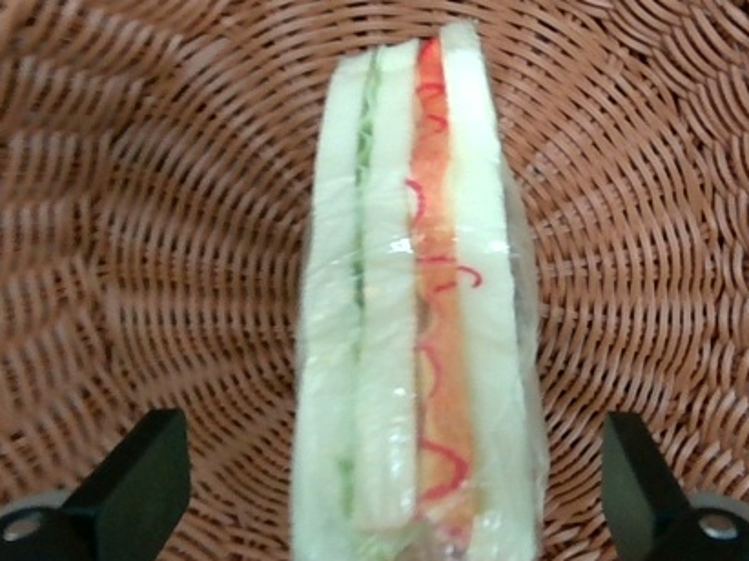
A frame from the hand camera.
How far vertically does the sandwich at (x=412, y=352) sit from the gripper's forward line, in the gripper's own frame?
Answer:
22 mm up.
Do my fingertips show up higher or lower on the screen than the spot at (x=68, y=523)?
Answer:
Higher.
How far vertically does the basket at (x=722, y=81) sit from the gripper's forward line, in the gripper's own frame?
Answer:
78 mm up.
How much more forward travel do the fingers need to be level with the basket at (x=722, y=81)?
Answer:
66 mm.
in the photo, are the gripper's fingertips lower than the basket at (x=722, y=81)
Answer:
Yes.
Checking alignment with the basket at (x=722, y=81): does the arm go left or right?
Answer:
Right.
